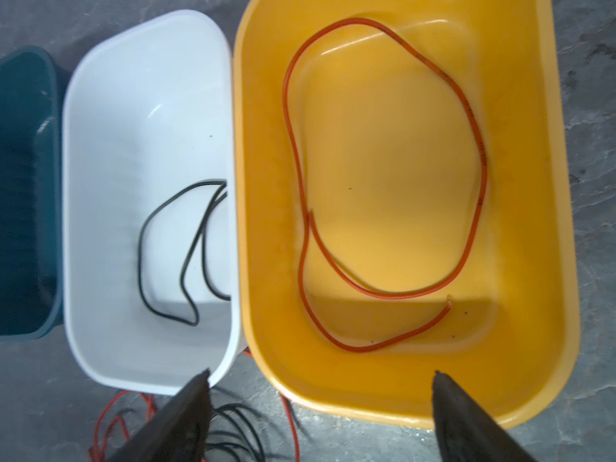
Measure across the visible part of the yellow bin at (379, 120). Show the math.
Physical size ≈ 16.3 cm
Edge pixels: (238, 217), (571, 208)
Apparent size = √((571 - 238)² + (217 - 208)²) = 333 px
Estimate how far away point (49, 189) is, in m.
0.325
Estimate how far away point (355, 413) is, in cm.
13.9
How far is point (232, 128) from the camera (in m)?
0.169
